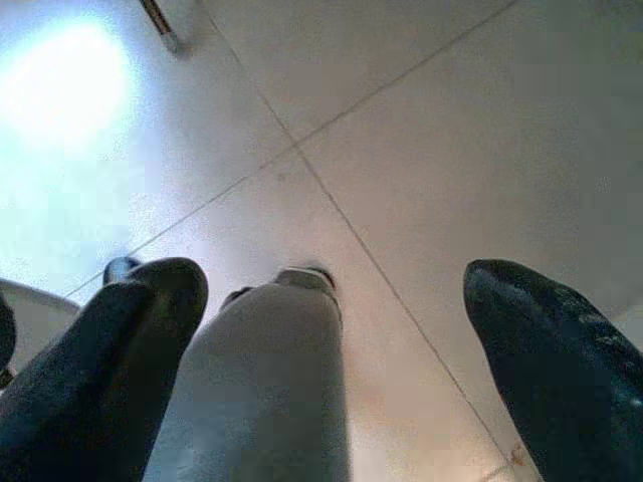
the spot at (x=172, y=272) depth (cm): 8.7
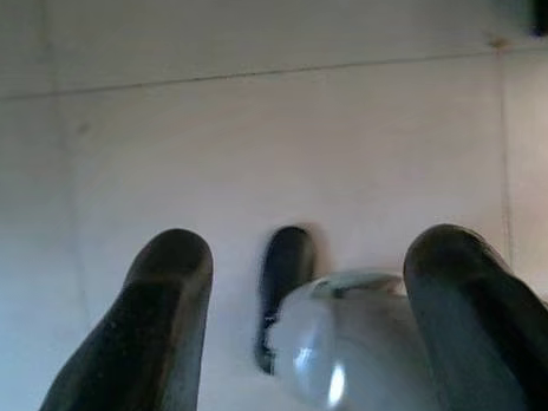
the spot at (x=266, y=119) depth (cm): 60.0
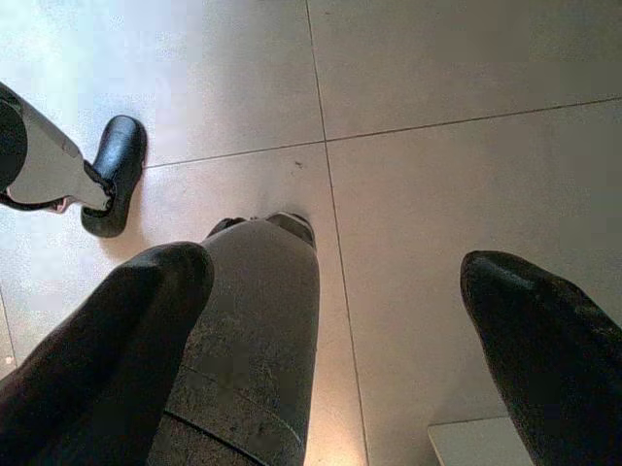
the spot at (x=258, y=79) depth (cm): 58.5
